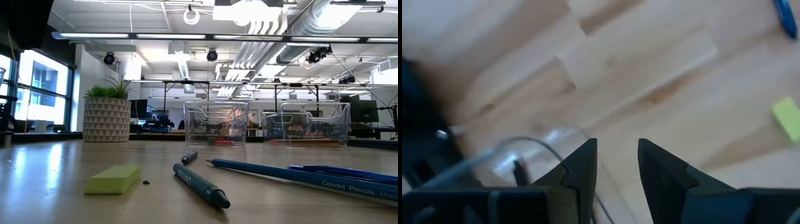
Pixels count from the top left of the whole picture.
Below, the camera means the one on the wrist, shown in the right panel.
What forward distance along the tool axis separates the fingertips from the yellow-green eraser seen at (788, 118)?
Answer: around 10.4 centimeters
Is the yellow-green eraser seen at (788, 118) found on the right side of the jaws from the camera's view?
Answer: yes
